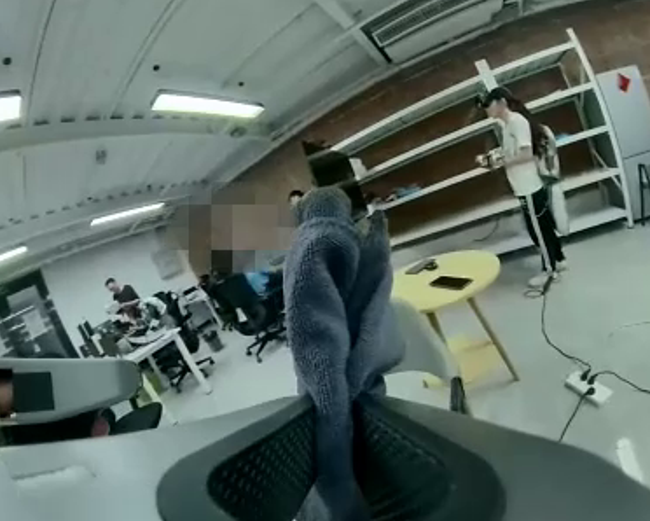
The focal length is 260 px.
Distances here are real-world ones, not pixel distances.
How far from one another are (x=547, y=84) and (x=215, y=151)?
4.704 meters

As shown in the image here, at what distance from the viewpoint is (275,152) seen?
413.0 cm

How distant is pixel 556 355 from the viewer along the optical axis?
3.545 ft

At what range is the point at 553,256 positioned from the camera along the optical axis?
5.584 feet

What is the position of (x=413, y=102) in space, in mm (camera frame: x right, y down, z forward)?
(1060, -1952, 2881)

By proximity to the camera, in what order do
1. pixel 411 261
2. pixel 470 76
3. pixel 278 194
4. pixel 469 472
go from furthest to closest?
pixel 278 194
pixel 411 261
pixel 470 76
pixel 469 472

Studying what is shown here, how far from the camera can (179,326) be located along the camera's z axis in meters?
3.150

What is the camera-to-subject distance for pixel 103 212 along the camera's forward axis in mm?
3501

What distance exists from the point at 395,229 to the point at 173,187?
407.7 cm

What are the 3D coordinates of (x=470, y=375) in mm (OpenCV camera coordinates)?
(790, 625, 1252)

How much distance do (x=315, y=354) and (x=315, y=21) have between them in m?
2.941

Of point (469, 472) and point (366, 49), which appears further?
point (366, 49)

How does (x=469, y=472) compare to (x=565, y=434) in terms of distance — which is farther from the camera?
(x=565, y=434)

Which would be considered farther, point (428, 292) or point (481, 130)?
point (481, 130)

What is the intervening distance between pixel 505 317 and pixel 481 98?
8.048 feet

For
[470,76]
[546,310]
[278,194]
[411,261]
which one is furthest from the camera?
[278,194]

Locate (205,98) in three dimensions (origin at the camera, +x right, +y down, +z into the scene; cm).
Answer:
(-103.2, -137.8, 198.1)

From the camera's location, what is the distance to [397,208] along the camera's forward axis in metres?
3.413

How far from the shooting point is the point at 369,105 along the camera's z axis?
3.168 meters

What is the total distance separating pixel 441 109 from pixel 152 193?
4720 millimetres

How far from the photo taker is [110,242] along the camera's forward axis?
482.7 cm

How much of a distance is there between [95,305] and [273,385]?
4606mm

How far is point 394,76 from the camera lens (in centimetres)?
287.8
